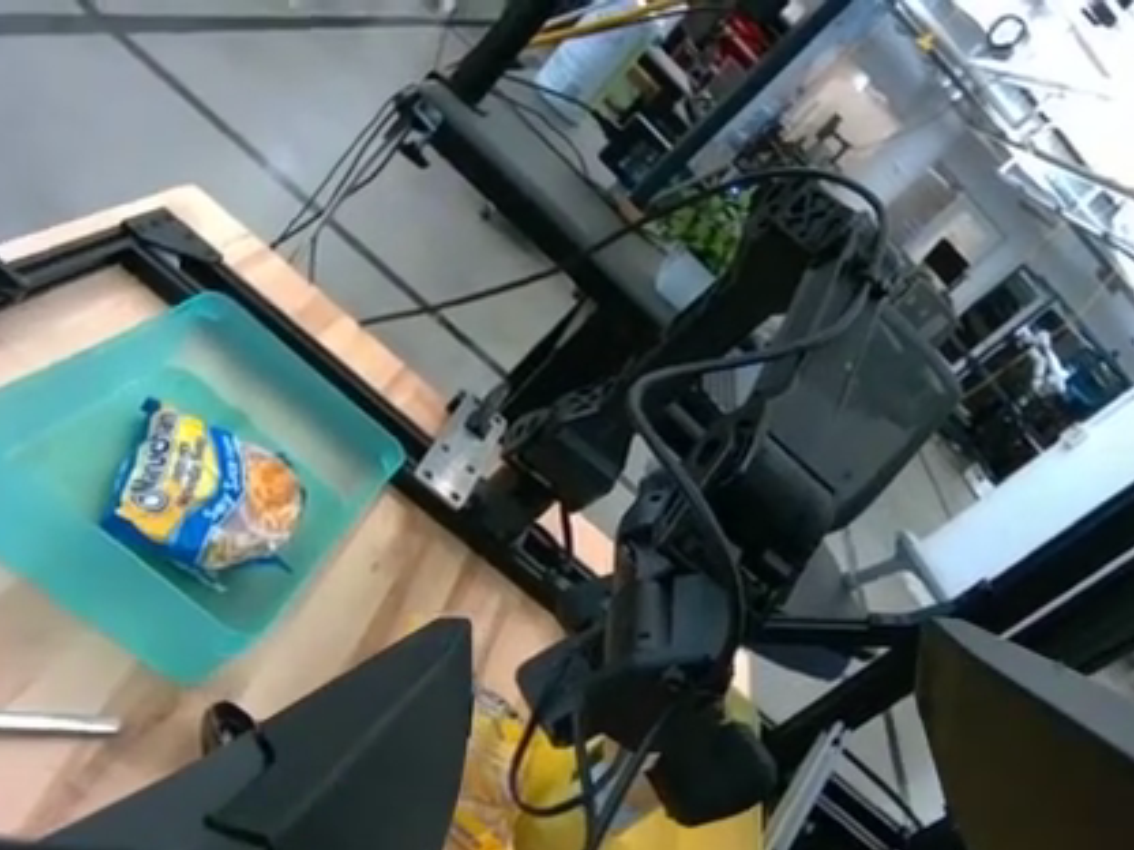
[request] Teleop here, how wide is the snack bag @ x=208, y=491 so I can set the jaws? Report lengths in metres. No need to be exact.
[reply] 0.11 metres.
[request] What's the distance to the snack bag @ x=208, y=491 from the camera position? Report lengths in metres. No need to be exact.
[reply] 0.55 metres.
